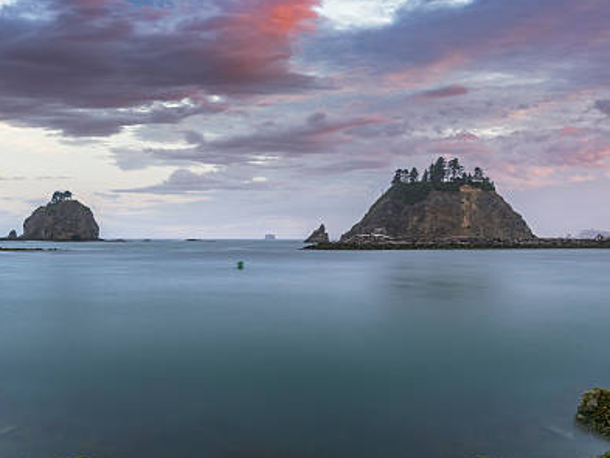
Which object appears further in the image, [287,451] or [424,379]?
[424,379]

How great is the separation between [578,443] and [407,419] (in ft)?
12.4

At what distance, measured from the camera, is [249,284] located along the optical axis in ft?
164

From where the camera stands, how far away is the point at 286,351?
65.6 ft

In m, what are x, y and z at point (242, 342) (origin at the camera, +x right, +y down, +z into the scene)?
(-2.90, 5.27, 21.76)

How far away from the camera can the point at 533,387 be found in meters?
15.5

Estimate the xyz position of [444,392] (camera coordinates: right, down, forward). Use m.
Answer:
(4.27, 5.05, 14.89)

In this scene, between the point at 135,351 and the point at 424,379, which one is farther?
the point at 135,351

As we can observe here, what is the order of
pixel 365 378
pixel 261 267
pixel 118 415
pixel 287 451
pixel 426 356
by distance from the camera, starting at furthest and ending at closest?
pixel 261 267, pixel 426 356, pixel 365 378, pixel 118 415, pixel 287 451

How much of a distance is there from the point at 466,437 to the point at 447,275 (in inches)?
1965

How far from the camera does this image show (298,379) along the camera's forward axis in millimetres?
15849

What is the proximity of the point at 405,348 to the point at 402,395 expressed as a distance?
6.44 m

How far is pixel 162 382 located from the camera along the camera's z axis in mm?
15324

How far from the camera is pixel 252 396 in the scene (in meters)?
14.1

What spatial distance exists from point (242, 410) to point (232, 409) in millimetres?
327

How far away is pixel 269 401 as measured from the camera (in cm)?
1366

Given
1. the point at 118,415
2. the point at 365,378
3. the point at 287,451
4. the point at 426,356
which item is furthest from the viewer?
the point at 426,356

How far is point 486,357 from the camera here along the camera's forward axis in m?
19.2

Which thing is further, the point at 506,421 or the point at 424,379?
the point at 424,379

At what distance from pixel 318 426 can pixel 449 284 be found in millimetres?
39234

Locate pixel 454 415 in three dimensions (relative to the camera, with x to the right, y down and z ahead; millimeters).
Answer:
(3943, 4991, 12900)

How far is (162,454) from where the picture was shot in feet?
32.9

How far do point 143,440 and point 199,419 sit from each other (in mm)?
1677
